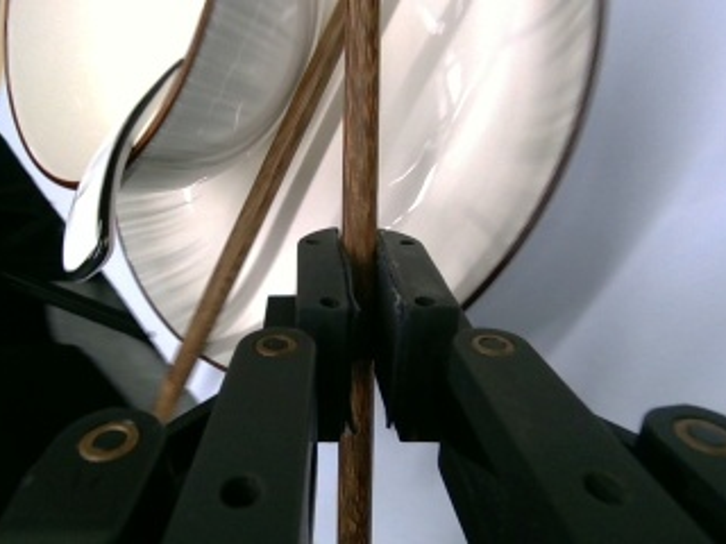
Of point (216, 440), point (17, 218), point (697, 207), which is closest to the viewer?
point (216, 440)

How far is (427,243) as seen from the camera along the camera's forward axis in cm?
14.4

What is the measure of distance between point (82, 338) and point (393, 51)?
4.157ft

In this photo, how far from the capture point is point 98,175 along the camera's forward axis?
10.4cm

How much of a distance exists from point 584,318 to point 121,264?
206mm

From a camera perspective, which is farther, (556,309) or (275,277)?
(275,277)

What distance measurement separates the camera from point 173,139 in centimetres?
11.8

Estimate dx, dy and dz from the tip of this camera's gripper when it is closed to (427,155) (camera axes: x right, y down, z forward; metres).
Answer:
(0.018, -0.036, 0.034)

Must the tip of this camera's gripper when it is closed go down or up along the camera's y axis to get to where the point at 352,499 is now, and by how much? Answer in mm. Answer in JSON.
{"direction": "down", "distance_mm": 44}

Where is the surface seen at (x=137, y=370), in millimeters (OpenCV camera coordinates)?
(-550, 240, 1156)

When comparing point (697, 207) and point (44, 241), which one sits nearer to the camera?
point (697, 207)

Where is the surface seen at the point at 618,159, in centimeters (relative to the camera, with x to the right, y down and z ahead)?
(6.0, -2.7, 12.1)

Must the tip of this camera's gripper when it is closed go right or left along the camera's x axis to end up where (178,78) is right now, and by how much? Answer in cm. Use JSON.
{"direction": "left", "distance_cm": 4.2}

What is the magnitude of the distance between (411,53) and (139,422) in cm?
13.0

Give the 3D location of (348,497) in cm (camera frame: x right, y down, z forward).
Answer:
(-0.3, 4.6, 9.9)

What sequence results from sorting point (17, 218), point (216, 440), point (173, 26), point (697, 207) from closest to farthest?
point (216, 440) < point (697, 207) < point (173, 26) < point (17, 218)

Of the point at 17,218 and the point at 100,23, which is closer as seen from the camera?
the point at 100,23

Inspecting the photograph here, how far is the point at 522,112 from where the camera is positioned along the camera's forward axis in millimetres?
128

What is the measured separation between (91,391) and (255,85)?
3.818 feet

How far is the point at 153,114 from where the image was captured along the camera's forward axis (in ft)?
0.365

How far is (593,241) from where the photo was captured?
125mm

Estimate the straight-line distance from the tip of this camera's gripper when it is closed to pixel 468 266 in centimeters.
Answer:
3.7

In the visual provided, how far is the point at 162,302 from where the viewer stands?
0.182 metres

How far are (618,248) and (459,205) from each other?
4.0 cm

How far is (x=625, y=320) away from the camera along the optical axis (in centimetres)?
12.2

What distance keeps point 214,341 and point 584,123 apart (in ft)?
0.422

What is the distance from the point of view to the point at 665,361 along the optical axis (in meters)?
0.118
